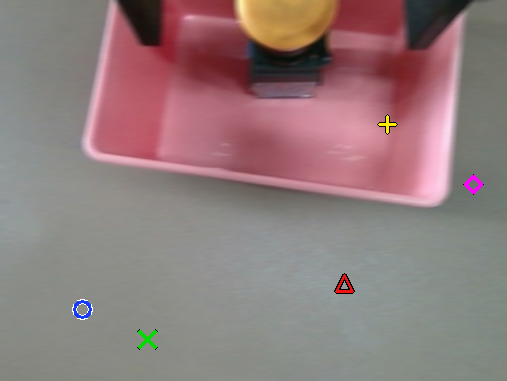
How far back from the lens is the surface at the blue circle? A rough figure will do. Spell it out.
twenty-three centimetres
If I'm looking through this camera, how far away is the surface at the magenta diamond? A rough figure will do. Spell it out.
twenty-two centimetres
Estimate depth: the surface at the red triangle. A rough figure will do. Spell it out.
twenty-two centimetres
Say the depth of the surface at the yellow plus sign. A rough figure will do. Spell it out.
twenty-three centimetres
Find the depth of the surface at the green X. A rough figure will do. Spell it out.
twenty-three centimetres
